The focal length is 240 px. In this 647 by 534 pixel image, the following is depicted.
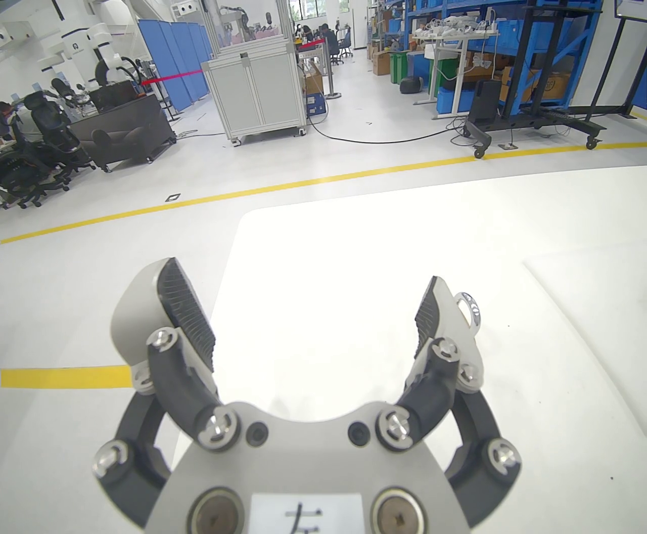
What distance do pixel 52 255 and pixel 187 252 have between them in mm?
1376

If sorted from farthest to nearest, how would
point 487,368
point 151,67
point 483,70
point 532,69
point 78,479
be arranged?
point 151,67, point 483,70, point 532,69, point 78,479, point 487,368

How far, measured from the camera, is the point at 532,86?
203.6cm

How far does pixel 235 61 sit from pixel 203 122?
2.142 metres

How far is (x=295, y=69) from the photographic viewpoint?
242.9 centimetres

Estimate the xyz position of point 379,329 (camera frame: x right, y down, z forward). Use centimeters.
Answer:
(7.2, 6.8, 26.4)

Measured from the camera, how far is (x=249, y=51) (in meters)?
2.317

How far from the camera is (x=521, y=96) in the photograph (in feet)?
6.760

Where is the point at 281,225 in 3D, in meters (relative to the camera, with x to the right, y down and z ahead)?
(-0.057, -0.072, 0.420)

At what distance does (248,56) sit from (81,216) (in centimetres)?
234.8

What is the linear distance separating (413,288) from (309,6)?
8384 millimetres

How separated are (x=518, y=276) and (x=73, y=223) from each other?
3.309m

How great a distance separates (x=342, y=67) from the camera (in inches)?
238.13

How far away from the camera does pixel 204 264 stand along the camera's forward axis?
58.83 inches

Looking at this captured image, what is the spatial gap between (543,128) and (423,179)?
1538 mm

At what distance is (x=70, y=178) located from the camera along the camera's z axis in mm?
3314

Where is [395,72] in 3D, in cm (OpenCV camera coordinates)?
(147.1, -352.4, 420.1)

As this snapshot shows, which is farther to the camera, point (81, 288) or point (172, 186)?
point (172, 186)

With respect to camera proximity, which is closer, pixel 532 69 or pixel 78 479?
pixel 78 479

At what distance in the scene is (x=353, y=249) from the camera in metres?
0.354

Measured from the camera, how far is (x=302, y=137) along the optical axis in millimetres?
2803

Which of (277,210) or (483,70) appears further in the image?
(483,70)

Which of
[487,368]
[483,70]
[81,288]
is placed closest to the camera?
[487,368]
